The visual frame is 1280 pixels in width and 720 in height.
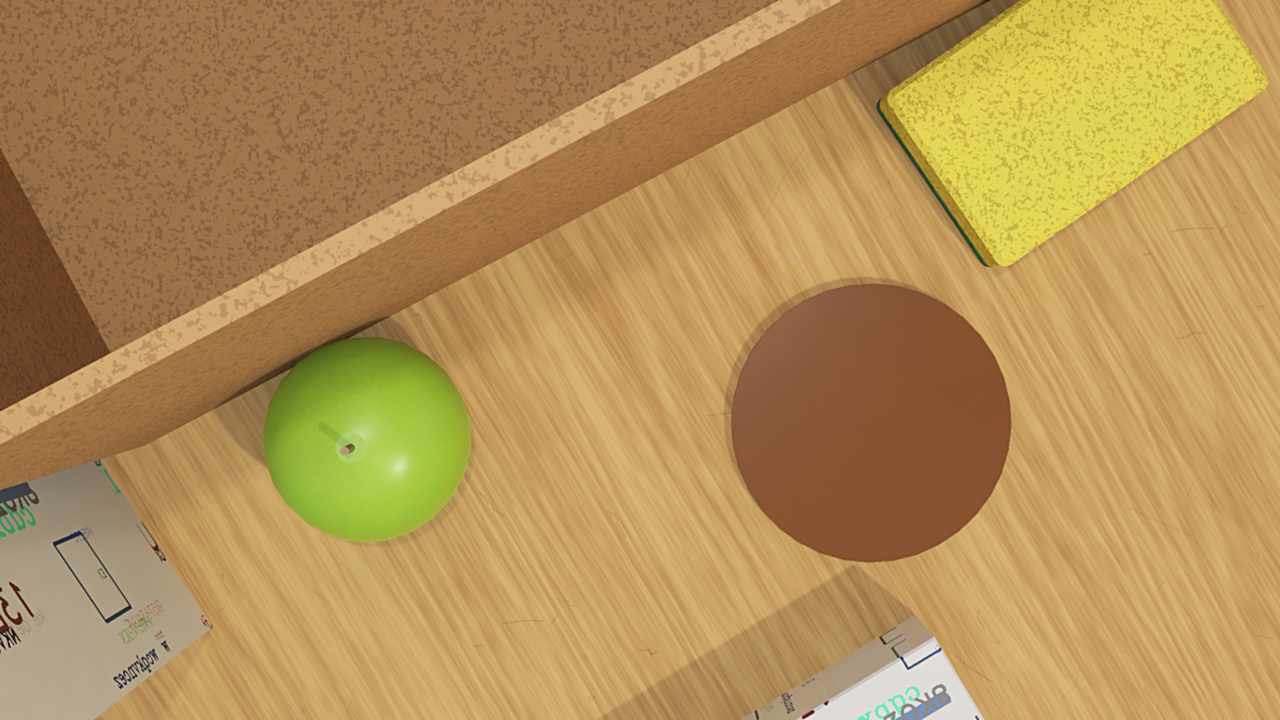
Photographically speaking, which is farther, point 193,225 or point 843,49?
point 193,225

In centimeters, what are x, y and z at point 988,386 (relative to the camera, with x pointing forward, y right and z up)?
(52.7, 11.3, -0.9)

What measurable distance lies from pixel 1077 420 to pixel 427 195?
0.293 m

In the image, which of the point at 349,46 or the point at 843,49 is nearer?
the point at 843,49

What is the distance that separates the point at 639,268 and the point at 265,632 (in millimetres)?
172

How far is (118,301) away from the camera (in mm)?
527

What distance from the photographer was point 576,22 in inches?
20.61

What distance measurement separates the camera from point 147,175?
52.6 centimetres

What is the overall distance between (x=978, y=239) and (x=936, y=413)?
0.059 metres

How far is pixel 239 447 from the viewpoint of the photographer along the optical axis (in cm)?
53.2

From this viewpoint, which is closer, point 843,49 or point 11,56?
point 843,49

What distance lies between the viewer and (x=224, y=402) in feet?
1.724

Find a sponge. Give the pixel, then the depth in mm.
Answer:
[1064,110], 501 mm

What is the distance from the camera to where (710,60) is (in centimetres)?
30.8

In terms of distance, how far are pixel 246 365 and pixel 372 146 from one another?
0.400 feet

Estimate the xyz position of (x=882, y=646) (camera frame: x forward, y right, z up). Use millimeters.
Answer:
(521, 78, -92)

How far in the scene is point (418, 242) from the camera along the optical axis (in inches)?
13.55

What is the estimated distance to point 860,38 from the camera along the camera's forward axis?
413 mm
